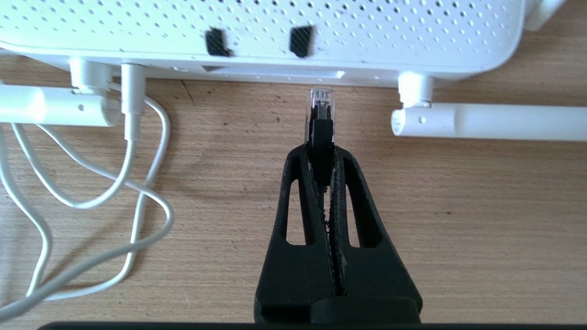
distance to point x=15, y=60 minus distance to point x=41, y=33 ... 3 cm
point x=224, y=107 depth (from camera) ... 14 cm
line length the router at x=257, y=27 to point x=224, y=107 ... 5 cm
camera-to-point x=29, y=278 distance ... 14 cm
the router at x=257, y=27 distance from lens ... 10 cm
distance camera to point x=547, y=129 ... 12 cm
range to point x=52, y=24 ... 10 cm
distance from camera to point x=573, y=167 ... 15 cm
